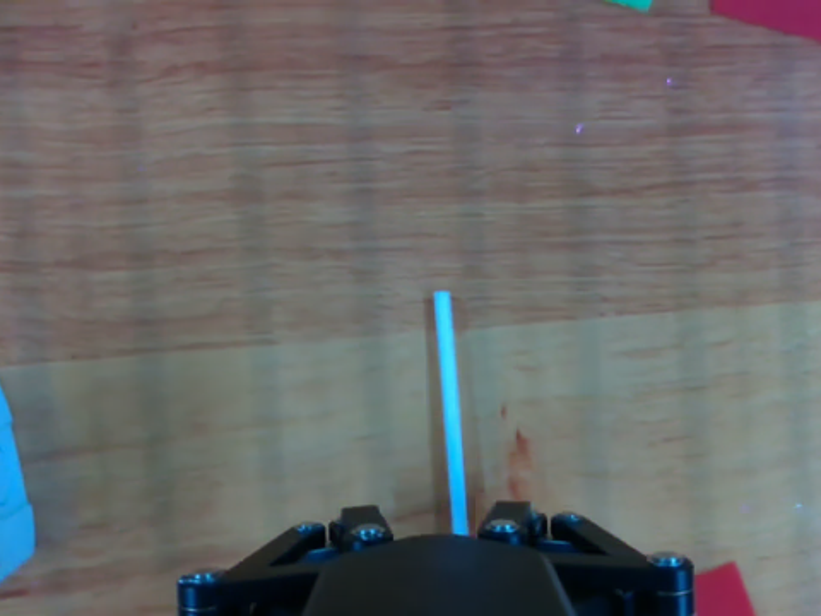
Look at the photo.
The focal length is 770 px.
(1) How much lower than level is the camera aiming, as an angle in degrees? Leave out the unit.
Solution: 87
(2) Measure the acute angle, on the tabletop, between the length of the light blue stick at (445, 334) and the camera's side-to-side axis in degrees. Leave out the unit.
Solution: 86
